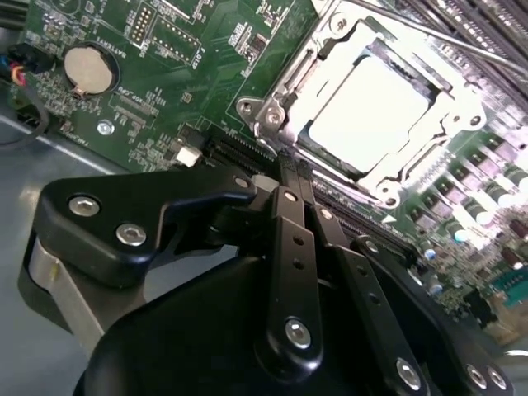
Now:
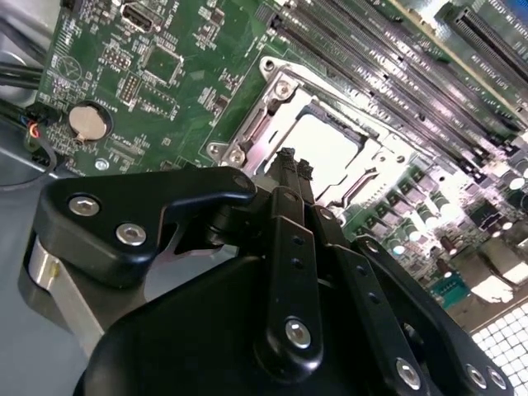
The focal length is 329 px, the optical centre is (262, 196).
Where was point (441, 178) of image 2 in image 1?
[522, 146]
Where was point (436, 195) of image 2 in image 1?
[511, 168]
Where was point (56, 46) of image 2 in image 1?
out of view
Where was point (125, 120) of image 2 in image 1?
[136, 69]
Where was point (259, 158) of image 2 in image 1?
[303, 118]
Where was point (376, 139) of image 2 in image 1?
[449, 94]
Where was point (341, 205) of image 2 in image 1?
[398, 179]
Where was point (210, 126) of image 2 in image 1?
[242, 77]
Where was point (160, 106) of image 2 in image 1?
[180, 50]
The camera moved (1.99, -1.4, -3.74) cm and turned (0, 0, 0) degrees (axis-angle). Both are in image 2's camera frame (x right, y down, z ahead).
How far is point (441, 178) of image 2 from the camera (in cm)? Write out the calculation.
Same point in image 1: (522, 146)
Lens distortion: small
Without the rotation = (522, 146) rotated by (0, 0, 0) degrees = (522, 146)
Disparity in x = 522 − 441 = 81 px
Pixels from centre = 522 − 262 = 260 px
Depth = (focal length × move right − pixels from centre × move ahead) / disparity = (329 × 1.99 − 260 × (-3.74)) / 81 = (654.71 − (-972.4)) / 81 = 1627.11 / 81 = 20.1 cm
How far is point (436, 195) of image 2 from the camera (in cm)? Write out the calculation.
Same point in image 1: (511, 168)
Lens distortion: small
Without the rotation = (511, 168) rotated by (0, 0, 0) degrees = (511, 168)
Disparity in x = 511 − 436 = 75 px
Pixels from centre = 511 − 262 = 249 px
Depth = (focal length × move right − pixels from centre × move ahead) / disparity = (329 × 1.99 − 249 × (-3.74)) / 75 = (654.71 − (-931.26)) / 75 = 1585.97 / 75 = 21.1 cm
